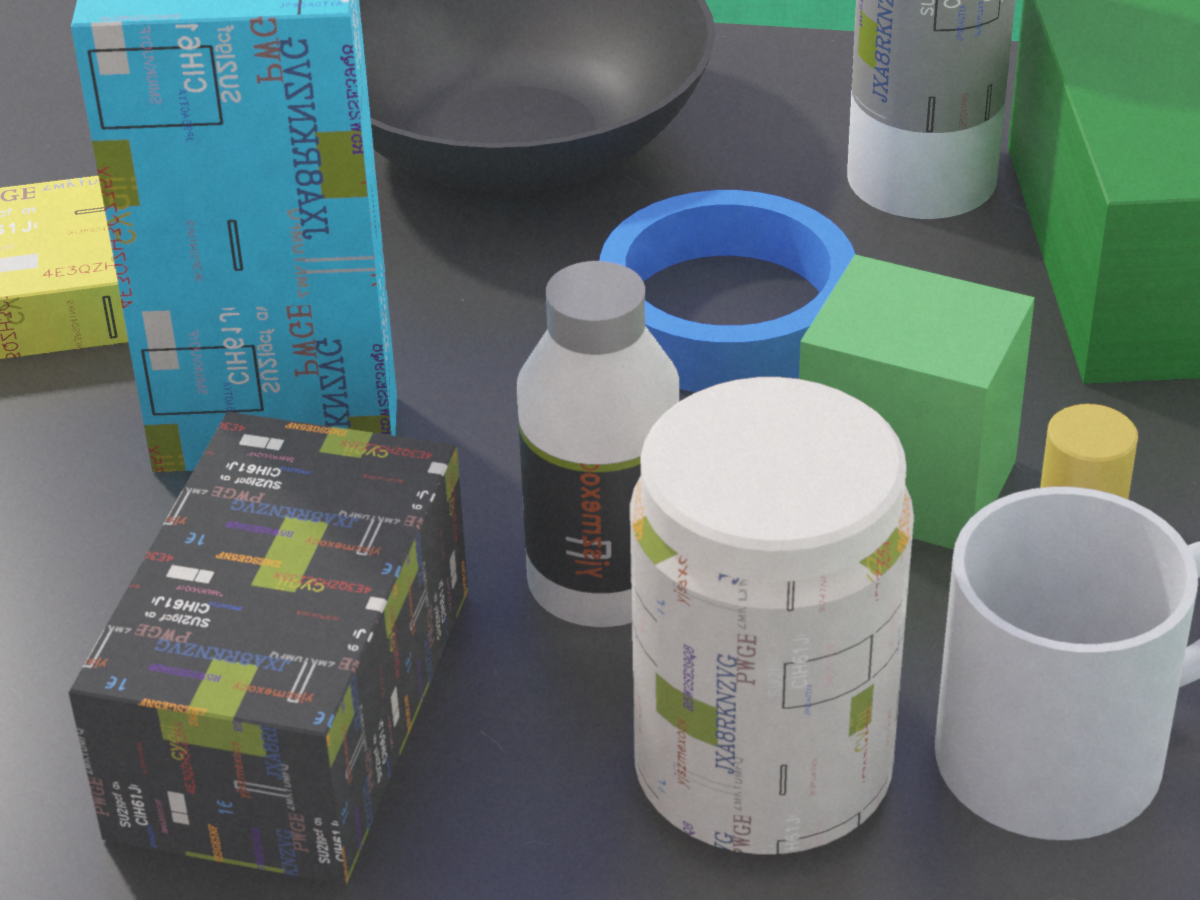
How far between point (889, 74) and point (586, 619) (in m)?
0.27

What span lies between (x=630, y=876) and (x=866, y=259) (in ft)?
0.77

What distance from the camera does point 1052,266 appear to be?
0.93 m

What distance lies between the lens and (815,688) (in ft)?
2.22

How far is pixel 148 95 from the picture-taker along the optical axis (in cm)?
76.5

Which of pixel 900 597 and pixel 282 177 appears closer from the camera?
pixel 900 597

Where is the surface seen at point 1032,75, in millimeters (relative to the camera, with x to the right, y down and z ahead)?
(167, -144, 952)

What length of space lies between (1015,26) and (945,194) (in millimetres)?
1413

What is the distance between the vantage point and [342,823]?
0.71m

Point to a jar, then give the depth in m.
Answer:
(768, 613), 0.657 m

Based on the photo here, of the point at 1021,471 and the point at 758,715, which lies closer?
the point at 758,715

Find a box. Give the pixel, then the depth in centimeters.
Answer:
(275, 647), 70.7 centimeters

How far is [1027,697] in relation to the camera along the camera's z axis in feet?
2.28

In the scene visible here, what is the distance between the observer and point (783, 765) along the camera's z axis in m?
0.70

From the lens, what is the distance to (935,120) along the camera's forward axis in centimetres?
94.3

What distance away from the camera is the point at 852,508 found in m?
0.66

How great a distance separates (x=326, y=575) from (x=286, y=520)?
0.093 ft

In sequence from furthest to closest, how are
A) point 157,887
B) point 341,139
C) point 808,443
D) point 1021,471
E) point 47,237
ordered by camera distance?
point 47,237
point 1021,471
point 341,139
point 157,887
point 808,443

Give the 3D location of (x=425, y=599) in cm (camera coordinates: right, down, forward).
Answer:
(-5.4, 4.6, 76.3)
